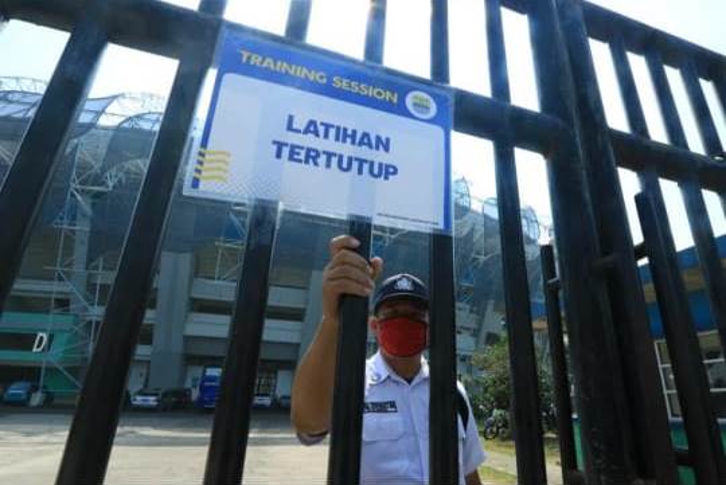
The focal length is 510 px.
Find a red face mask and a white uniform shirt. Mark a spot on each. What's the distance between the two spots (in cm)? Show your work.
Red face mask: at (402, 336), depth ≈ 132.6 cm
White uniform shirt: at (404, 429), depth ≈ 156.6 cm
Offset in the image plane ≈ 33.1 cm
Depth offset = 156.6 - 132.6 = 24.0 cm
Straight-line distance = √(offset in the image plane² + depth offset²) = √(33.1² + 24.0²) = 40.9 cm
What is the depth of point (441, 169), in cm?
91.2
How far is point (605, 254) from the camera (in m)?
0.959
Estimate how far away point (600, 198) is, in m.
0.992
